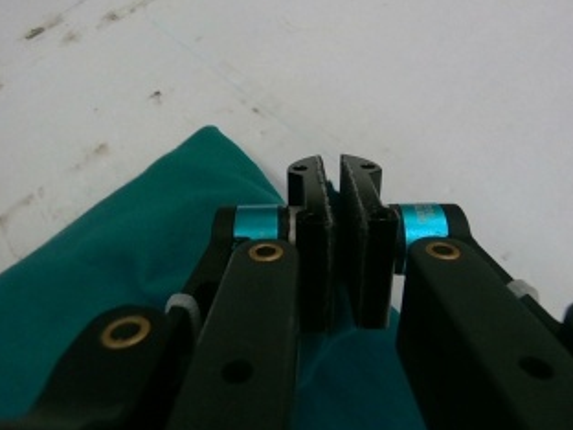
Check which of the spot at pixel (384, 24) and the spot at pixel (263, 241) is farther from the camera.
the spot at pixel (384, 24)
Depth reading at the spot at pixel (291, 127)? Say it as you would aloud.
twenty-three centimetres
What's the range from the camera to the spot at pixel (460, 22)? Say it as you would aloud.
twenty-four centimetres
